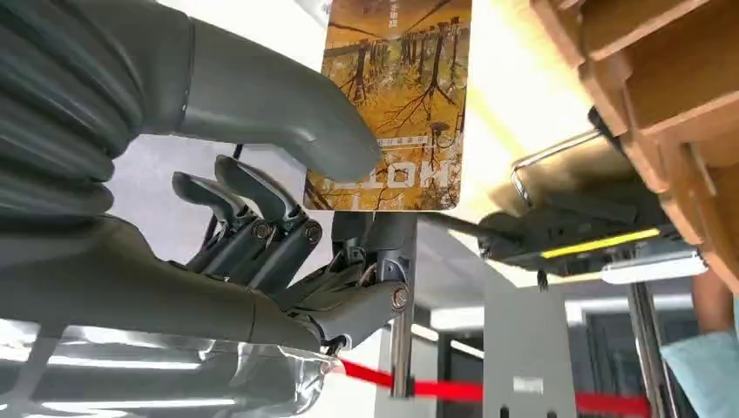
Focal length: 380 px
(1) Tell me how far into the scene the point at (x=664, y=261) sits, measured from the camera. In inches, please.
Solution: About 13.4 inches
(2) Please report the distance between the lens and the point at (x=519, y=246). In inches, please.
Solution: About 11.5 inches
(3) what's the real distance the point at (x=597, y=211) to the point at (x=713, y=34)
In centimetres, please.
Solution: About 16.4 centimetres
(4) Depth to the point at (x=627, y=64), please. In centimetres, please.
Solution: About 12.5 centimetres
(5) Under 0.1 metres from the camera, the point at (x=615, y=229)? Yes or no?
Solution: No
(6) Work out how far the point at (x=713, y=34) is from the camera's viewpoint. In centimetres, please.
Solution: About 10.8 centimetres
